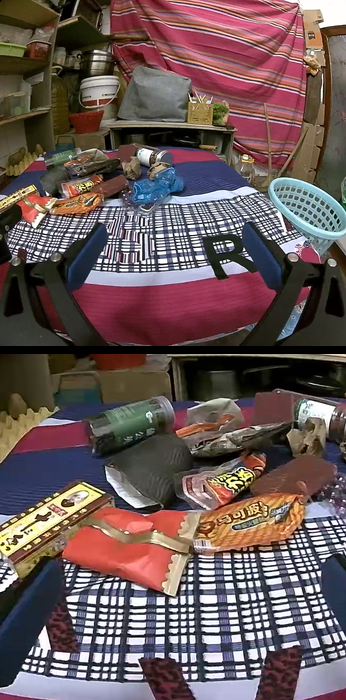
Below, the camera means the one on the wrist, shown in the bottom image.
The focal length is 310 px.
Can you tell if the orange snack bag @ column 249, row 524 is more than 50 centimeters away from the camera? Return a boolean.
False

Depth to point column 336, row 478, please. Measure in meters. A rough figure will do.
Close to 0.31 meters.

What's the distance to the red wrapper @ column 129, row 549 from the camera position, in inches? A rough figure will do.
Roughly 9 inches.

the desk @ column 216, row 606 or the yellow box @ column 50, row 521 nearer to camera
The desk is nearer.

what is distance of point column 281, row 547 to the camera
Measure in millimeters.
Approximately 256 millimeters.

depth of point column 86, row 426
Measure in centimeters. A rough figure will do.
Estimated at 40 centimeters.

